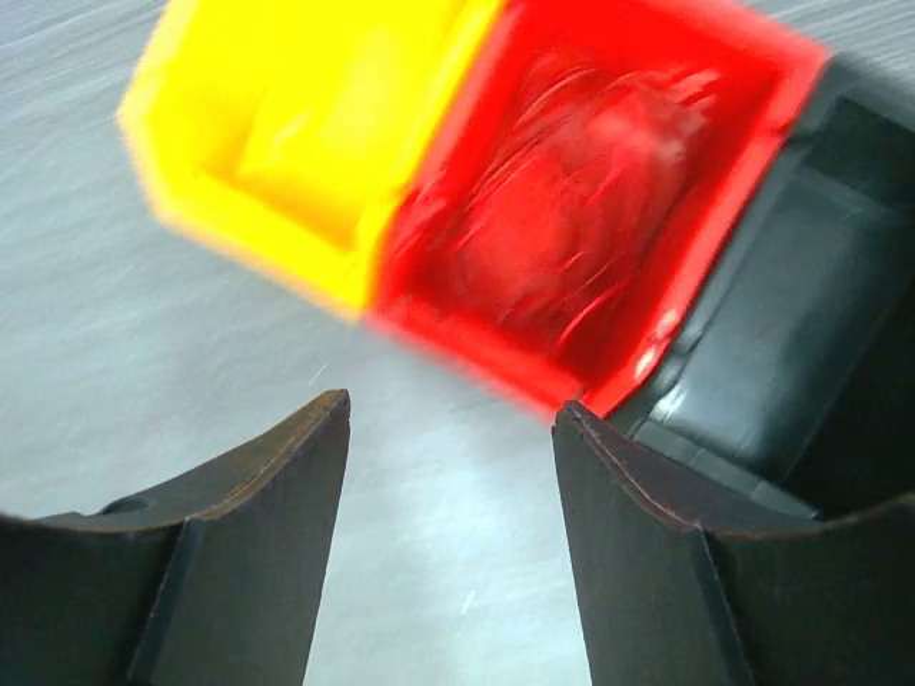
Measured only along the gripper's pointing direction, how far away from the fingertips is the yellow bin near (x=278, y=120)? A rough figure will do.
21 cm.
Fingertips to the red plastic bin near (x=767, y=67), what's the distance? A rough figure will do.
19 cm.
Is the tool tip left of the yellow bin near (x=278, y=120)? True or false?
False.
